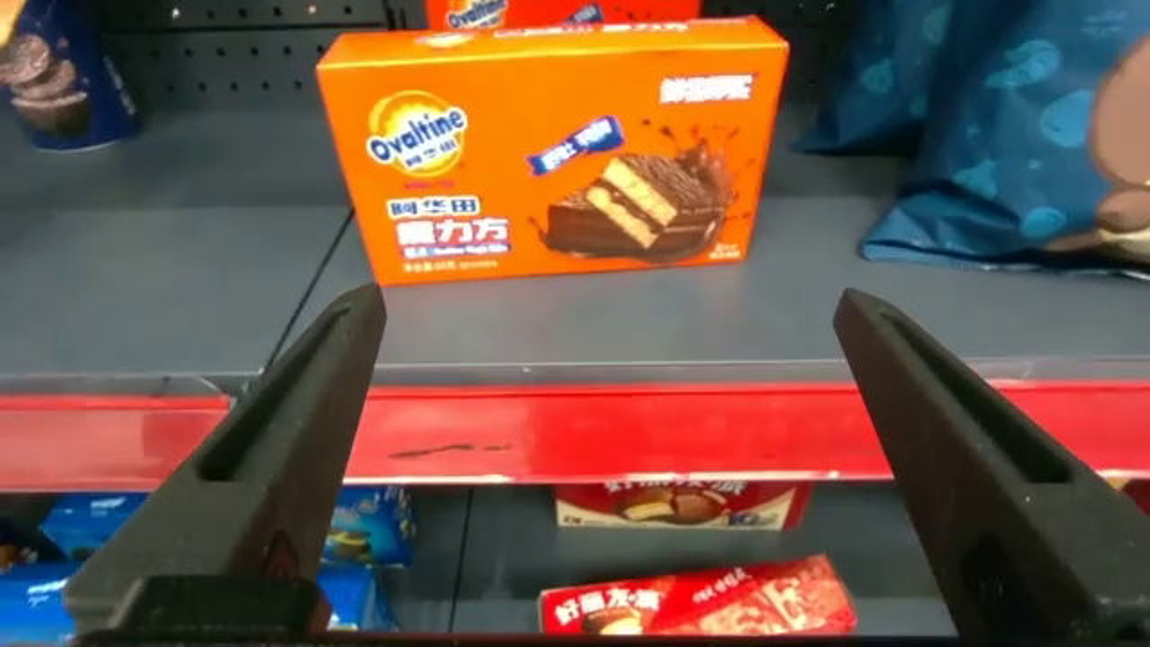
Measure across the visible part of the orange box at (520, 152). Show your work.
Real size ~ 19.8 cm
Endpoints: (340, 160), (767, 142)
Apparent size = sqrt((767 - 340)**2 + (160 - 142)**2) = 427 px
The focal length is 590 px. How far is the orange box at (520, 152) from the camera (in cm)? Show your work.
Distance = focal length * real size / apparent size = 590 * 19.8 / 427 = 27.4 cm
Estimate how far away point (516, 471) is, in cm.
26.4
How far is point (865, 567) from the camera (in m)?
0.65
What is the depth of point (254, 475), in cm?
7.6
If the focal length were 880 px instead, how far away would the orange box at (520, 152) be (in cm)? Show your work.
Distance = focal length * real size / apparent size = 880 * 19.8 / 427 = 40.8 cm
